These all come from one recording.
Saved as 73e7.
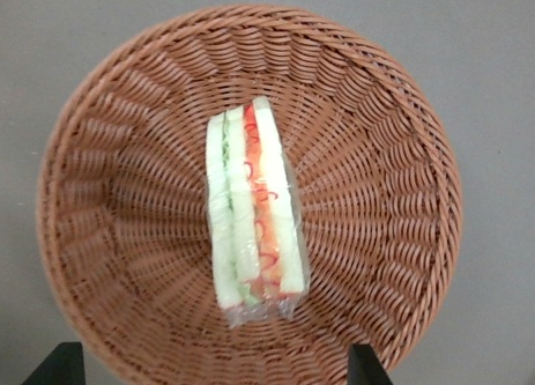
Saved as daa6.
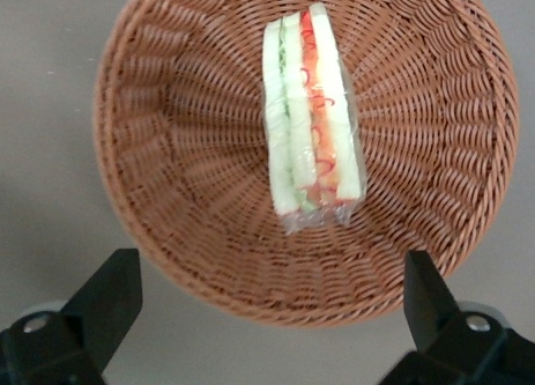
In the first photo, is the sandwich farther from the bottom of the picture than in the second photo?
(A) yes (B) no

(B)

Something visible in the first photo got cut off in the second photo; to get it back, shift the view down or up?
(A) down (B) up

(B)

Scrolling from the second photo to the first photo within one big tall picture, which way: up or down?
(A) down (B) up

(B)

